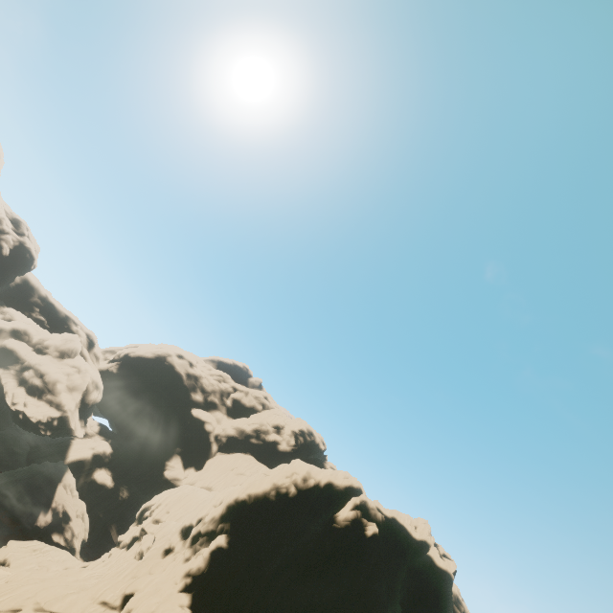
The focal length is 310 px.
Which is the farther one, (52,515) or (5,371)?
(5,371)

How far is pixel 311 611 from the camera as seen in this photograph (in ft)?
97.9

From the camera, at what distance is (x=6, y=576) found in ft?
115

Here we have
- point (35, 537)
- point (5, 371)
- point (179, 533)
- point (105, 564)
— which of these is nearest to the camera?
point (179, 533)

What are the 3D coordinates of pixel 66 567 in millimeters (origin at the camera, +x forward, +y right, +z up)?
(45344, -35496, -38613)

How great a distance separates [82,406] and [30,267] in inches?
1418

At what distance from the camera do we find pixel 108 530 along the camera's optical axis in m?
79.9

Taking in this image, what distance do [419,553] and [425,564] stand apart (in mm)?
2643

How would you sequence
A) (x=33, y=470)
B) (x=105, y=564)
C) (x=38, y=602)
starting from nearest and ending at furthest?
(x=38, y=602)
(x=105, y=564)
(x=33, y=470)

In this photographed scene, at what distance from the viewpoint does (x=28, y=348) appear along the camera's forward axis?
254 ft

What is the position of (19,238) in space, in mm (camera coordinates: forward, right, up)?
(61719, -57765, 13790)

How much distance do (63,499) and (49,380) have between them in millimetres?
25886

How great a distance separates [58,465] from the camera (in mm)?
67688

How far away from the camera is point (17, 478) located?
204ft

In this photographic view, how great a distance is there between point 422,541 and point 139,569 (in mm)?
31904

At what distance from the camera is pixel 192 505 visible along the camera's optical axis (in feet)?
161

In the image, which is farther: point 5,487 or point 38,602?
point 5,487

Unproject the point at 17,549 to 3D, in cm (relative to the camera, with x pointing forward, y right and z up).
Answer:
(4200, -3957, -3327)

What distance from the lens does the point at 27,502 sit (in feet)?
190

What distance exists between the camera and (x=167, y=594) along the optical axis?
93.0 feet

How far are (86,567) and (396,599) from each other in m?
42.8

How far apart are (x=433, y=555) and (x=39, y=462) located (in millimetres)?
93063

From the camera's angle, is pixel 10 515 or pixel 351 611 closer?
pixel 351 611
